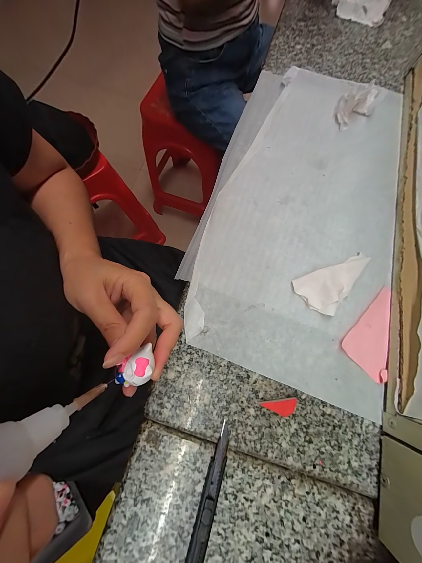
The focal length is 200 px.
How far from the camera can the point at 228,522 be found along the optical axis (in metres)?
0.188

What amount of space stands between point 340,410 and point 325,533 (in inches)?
4.17

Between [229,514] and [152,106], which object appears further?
[152,106]

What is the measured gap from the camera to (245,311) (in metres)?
0.235

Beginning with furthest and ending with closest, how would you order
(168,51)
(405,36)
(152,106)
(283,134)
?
(152,106) → (168,51) → (405,36) → (283,134)

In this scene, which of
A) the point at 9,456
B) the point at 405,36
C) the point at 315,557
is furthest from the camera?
the point at 405,36

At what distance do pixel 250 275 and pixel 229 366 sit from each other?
0.354 ft

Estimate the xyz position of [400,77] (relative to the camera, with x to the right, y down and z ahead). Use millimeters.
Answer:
(349, -375, 370)

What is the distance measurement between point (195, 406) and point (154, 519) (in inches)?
4.00

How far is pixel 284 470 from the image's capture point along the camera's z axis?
0.200 meters

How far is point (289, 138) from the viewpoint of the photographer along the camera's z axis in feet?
1.035

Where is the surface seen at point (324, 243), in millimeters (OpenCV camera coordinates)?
(148, -49, 263)

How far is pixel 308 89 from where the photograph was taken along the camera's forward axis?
36.4 cm

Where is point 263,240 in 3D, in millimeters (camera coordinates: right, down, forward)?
(69, -54, 263)

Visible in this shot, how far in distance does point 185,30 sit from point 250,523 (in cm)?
85.5

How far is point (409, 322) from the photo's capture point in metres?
0.215

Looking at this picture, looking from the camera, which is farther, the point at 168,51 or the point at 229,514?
the point at 168,51

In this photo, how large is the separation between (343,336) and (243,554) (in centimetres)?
22.5

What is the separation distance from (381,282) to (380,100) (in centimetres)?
30.9

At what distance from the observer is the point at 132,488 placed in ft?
0.640

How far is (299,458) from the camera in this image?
0.199 meters

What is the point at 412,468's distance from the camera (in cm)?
17.0

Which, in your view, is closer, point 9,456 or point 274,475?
point 9,456
